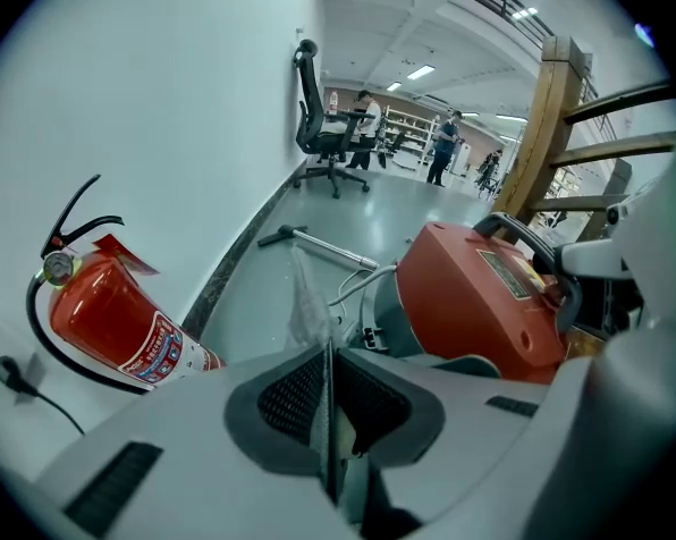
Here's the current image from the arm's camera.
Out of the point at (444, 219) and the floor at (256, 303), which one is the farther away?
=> The point at (444, 219).
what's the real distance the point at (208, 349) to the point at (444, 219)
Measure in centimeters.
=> Roughly 175.4 cm.
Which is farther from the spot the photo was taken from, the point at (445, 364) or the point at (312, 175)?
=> The point at (312, 175).
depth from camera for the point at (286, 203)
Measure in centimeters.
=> Roughly 112.3 cm.
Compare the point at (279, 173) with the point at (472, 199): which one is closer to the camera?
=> The point at (279, 173).
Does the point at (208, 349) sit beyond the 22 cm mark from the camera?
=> Yes.
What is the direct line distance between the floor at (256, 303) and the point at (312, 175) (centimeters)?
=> Roughly 127.3 cm.
